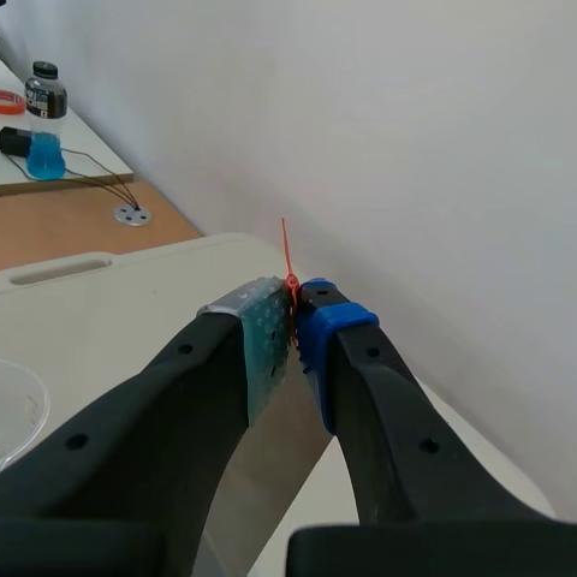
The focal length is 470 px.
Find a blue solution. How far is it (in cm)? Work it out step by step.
Pixel: (45, 159)
Edge pixels: (46, 132), (46, 179)
Apparent size = 179 − 132 = 47 px
True size ≈ 9.3 cm
Distance from the camera = focal length × true size ÷ apparent size = 470 × 9.3 ÷ 47 = 93.0 cm
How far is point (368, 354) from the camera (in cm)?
9.4
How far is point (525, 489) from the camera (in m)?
0.51
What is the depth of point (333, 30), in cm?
67.0
